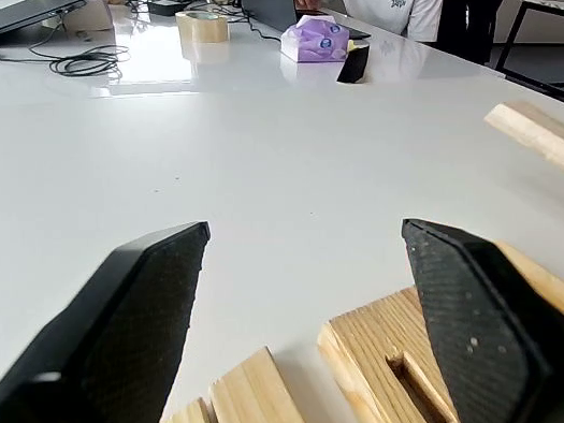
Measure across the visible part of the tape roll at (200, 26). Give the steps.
Actual size ≈ 10.7 cm
Edge pixels: (178, 27), (227, 27)
Apparent size = 227 − 178 = 49 px
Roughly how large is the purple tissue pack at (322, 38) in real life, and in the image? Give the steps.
Actual size ≈ 14.2 cm
Edge pixels: (280, 38), (348, 38)
Apparent size = 348 − 280 = 68 px
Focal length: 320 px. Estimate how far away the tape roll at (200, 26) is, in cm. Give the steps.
Distance from the camera = focal length × actual size ÷ apparent size = 320 × 10.7 ÷ 49 = 69.9 cm
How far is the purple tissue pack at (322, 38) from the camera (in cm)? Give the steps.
Distance from the camera = focal length × actual size ÷ apparent size = 320 × 14.2 ÷ 68 = 66.8 cm
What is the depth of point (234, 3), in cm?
107.8
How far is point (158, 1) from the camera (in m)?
0.963
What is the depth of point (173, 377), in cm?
7.7
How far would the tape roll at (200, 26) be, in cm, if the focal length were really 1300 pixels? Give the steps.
Distance from the camera = focal length × actual size ÷ apparent size = 1300 × 10.7 ÷ 49 = 283.9 cm
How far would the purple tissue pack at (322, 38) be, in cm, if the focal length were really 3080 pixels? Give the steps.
Distance from the camera = focal length × actual size ÷ apparent size = 3080 × 14.2 ÷ 68 = 643.2 cm
